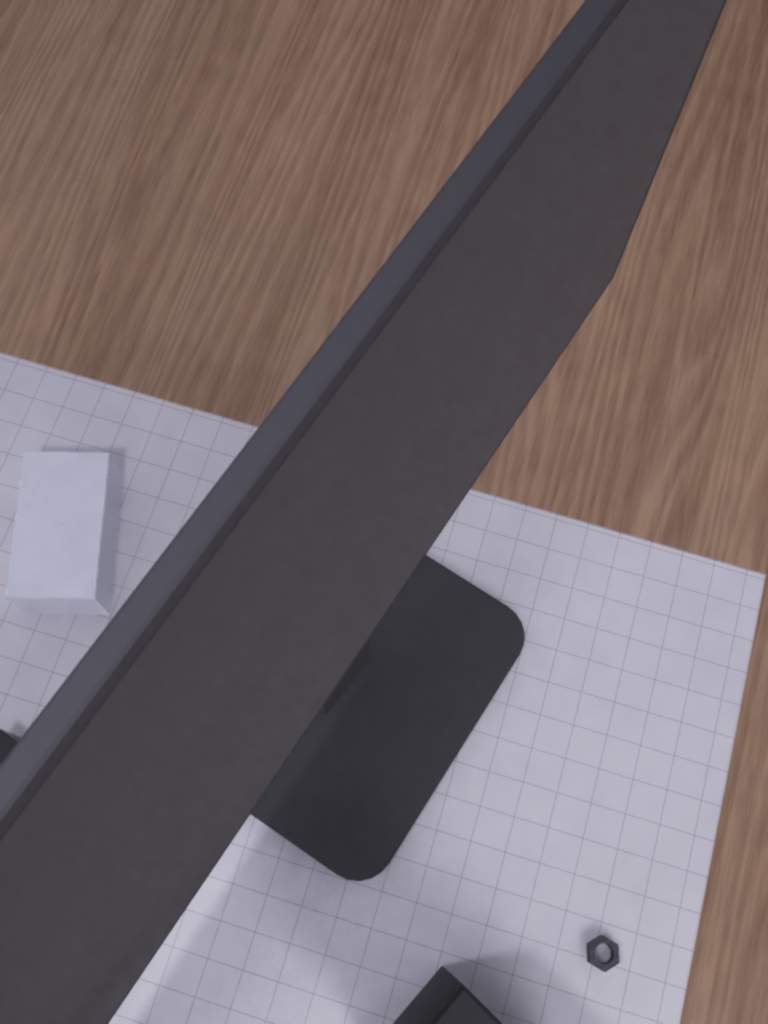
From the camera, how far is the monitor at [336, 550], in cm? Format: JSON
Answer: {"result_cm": 40.6}
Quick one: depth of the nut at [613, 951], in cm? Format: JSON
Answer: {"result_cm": 70.4}
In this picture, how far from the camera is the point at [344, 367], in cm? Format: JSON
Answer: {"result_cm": 28.3}
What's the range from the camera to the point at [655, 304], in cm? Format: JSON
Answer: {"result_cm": 160.0}
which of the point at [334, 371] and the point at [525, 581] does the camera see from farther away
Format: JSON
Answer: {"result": "point at [525, 581]"}
